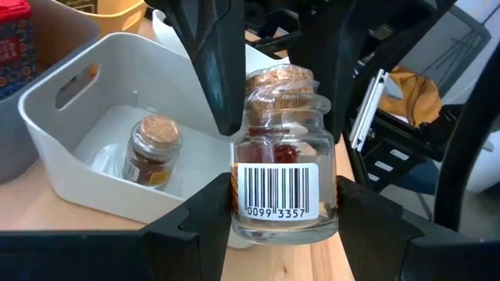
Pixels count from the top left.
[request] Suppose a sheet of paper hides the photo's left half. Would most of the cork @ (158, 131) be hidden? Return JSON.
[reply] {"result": "yes"}
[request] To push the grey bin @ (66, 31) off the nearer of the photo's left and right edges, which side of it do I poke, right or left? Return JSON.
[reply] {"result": "right"}
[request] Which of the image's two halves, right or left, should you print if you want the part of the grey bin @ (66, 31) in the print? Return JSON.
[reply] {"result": "left"}
